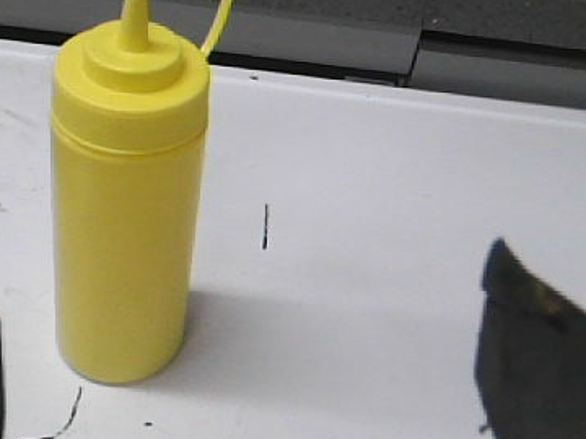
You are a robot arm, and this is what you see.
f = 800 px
**Question:** Quick check: fingertips to the bottle at (131, 78), along the approach axis, how far? Reply in plain English.
**Answer:** Looking down the gripper's axis, the fingertips are behind the bottle at (131, 78) by 0.176 m.

**Question:** Operator question: is the bottle at (131, 78) to the gripper's left in this view?
**Answer:** Yes.

